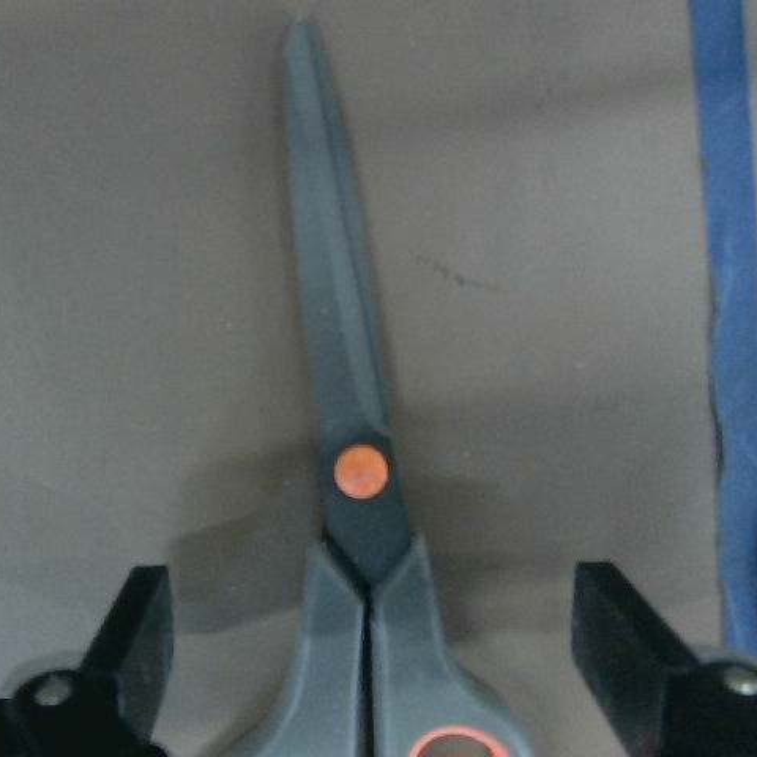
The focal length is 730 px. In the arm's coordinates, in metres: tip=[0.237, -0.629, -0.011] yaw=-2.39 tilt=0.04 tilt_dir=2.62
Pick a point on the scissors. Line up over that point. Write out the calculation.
Scissors: pixel (376, 686)
Going straight down, the gripper lands at: (368, 642)
Offset right in the picture ≈ 0.002 m
Offset up in the picture ≈ -0.006 m
Picture right, in the arm's axes = (cos(yaw), sin(yaw)) = (cos(-2.39), sin(-2.39)) = (-0.731, -0.683)
Picture up, in the arm's axes = (-sin(yaw), cos(yaw)) = (0.683, -0.731)
Move = offset right × picture right + offset up × picture up = 0.002 × (-0.731, -0.683) + (-0.006) × (0.683, -0.731) = (-0.006, 0.003) m
Goal = tip + move = (0.237, -0.629) + (-0.006, 0.003) = (0.231, -0.626) m
Distance to move = √((-0.006)² + 0.003²) = 0.007 m
Lined up before moving (within 0.02 m)? 0.007 < 0.02, so yes
